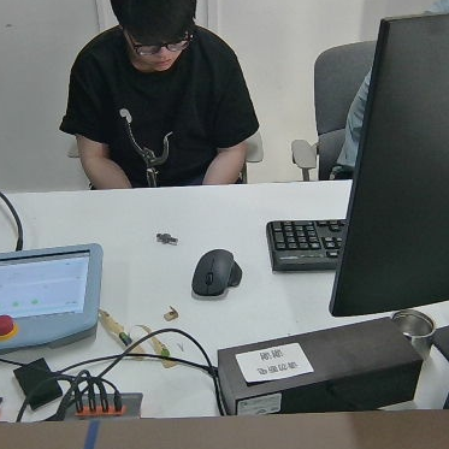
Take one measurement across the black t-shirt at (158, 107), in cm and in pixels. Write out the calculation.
Real span ~ 50.5 cm
Endpoints: (68, 107), (252, 107)
Span in the image = 252 - 68 = 184 px
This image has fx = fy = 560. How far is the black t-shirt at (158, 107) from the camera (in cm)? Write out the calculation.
Distance = focal length * real span / span in the image = 560 * 50.5 / 184 = 153.7 cm
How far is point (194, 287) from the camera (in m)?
0.861
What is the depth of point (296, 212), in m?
1.062
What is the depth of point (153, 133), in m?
1.506
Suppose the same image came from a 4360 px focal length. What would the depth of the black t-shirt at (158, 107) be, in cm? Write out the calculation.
Distance = focal length * real span / span in the image = 4360 * 50.5 / 184 = 1196.6 cm
